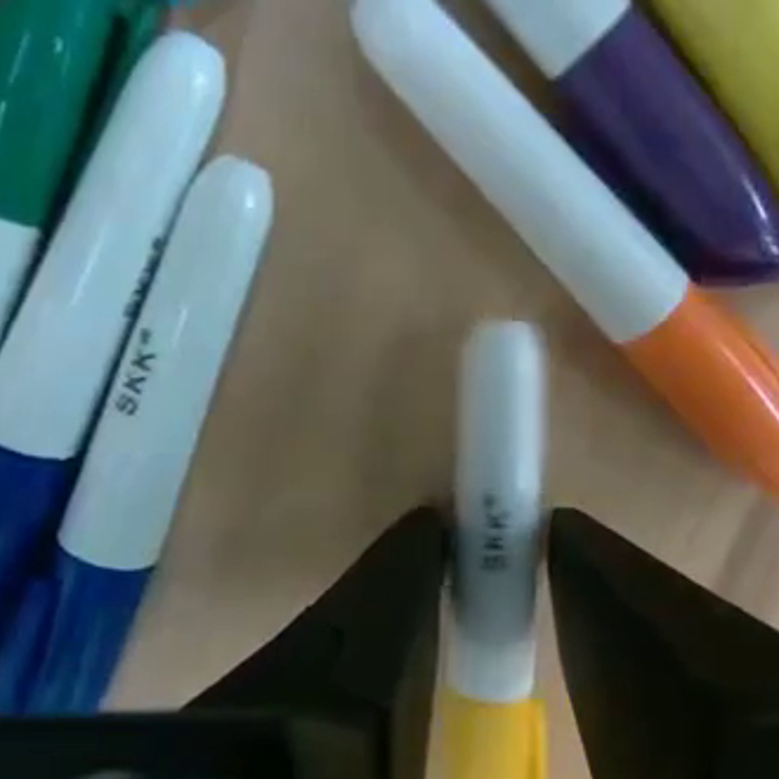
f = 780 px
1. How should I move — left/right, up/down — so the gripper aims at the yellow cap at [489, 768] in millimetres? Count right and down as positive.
(-3, +28)
